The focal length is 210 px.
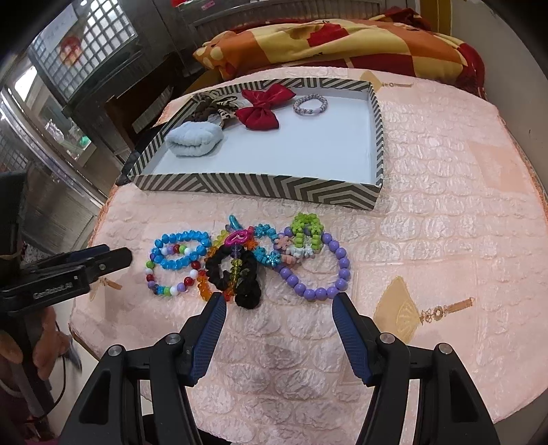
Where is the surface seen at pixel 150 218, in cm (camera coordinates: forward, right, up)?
(24.3, -16.7, 3.2)

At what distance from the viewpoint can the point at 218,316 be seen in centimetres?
10.2

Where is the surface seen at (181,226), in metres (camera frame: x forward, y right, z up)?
(0.223, -0.108, 0.018)

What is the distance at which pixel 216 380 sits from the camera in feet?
0.483

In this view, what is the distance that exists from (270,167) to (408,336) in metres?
0.217

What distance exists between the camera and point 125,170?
30.9 cm

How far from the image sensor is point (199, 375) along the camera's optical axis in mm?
64

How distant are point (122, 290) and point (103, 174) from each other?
2053 millimetres

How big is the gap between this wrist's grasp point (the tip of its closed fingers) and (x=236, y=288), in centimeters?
4.5

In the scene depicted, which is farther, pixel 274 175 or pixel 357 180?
pixel 357 180

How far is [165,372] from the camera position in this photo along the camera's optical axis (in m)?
0.055

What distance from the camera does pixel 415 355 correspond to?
5.9cm

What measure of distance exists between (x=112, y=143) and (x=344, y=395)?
1419 mm

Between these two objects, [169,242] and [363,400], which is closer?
[363,400]

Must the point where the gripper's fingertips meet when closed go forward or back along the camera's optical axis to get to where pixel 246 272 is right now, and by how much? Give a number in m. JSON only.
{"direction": "forward", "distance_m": 0.034}

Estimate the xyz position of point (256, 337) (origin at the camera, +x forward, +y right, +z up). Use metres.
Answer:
(0.158, -0.016, -0.077)

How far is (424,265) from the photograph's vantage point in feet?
0.496

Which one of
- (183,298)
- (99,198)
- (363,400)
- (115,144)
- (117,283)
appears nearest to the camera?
(363,400)

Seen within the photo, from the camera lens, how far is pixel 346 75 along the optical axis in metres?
0.279

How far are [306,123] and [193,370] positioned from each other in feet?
0.958

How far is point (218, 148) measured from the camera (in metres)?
0.266

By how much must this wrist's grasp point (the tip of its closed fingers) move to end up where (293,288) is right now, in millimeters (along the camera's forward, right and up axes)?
(40, 13, -1)

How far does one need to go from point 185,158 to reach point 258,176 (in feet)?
0.549

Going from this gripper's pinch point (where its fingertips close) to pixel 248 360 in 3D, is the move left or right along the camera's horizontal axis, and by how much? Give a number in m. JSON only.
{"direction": "left", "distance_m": 0.023}

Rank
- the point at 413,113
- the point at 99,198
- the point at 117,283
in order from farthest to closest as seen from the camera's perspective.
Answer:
the point at 99,198 > the point at 413,113 > the point at 117,283

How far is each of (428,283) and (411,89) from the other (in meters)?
0.352
